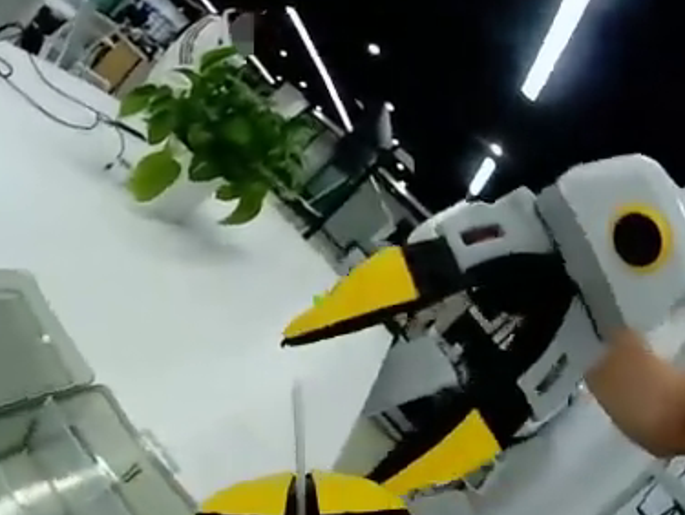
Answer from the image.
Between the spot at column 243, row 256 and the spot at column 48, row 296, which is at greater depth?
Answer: spot at column 243, row 256
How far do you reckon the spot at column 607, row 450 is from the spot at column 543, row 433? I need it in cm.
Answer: 75.6
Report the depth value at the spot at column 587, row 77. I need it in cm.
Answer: 234.9
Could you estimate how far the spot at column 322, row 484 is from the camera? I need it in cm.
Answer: 8.9
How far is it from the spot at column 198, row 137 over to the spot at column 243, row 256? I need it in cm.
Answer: 35.6
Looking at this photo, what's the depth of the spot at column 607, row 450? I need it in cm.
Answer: 158.0
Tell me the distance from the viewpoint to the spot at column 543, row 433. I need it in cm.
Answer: 230.5
